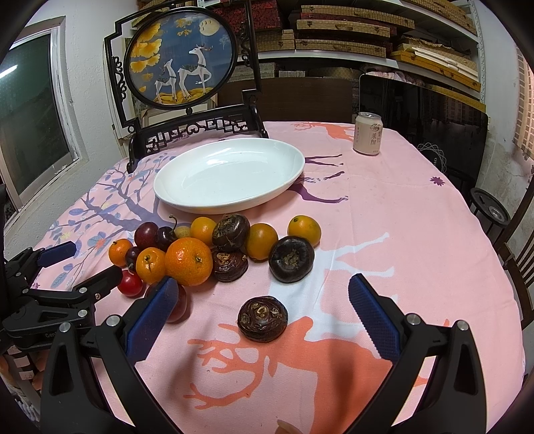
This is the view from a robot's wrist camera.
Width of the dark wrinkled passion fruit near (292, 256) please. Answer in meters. Somewhere near 0.042 m.
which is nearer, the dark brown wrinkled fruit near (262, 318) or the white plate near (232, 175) Should be the dark brown wrinkled fruit.
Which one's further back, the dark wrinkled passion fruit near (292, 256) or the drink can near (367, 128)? I think the drink can.
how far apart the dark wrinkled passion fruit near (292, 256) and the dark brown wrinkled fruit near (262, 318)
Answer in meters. Somewhere around 0.065 m.
